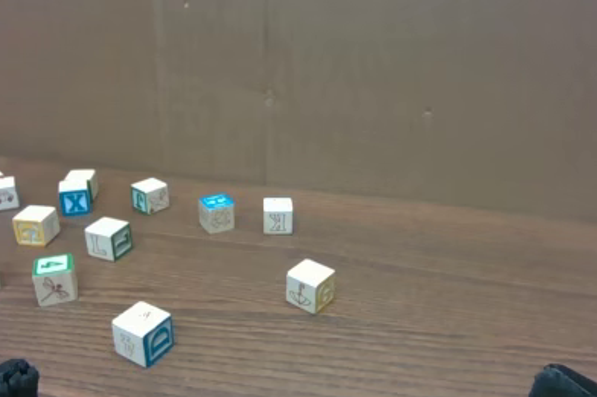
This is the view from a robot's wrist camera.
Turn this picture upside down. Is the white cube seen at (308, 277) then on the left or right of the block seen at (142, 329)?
left
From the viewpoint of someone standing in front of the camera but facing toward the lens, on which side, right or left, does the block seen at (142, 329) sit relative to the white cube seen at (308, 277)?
right
